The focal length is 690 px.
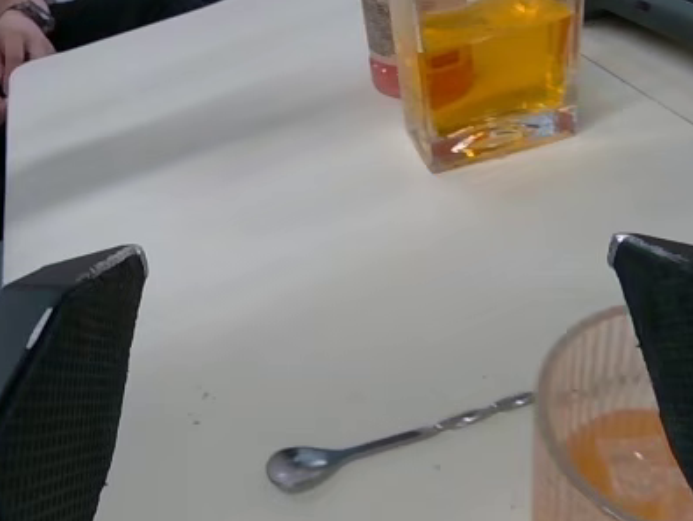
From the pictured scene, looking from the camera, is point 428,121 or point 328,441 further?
point 428,121

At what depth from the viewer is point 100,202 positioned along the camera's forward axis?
0.416 m

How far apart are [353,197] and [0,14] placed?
712 mm

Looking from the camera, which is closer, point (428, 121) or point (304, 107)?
point (428, 121)

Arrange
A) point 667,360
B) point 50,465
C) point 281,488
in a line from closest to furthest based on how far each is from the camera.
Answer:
point 50,465, point 667,360, point 281,488

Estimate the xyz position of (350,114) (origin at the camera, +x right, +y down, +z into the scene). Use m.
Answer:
(0.002, -0.096, 0.449)

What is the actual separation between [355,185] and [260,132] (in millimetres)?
91

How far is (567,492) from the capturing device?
0.525ft

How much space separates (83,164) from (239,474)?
0.268 metres

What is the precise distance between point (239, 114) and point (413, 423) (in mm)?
269

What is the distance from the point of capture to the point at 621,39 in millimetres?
462

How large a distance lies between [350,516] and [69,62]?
479 mm

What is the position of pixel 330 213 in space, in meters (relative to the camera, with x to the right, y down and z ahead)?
(-0.009, -0.026, 0.380)

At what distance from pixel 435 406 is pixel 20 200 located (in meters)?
0.298

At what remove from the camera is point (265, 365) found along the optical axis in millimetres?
308

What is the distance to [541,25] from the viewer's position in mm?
348

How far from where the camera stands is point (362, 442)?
0.904 feet

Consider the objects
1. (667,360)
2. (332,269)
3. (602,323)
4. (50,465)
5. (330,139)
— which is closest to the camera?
(50,465)

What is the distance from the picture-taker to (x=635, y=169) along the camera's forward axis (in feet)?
1.223

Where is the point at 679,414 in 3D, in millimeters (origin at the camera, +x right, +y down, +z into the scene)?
(42, 20, 90)

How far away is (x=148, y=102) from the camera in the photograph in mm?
499

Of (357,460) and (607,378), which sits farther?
(357,460)

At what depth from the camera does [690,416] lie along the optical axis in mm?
87
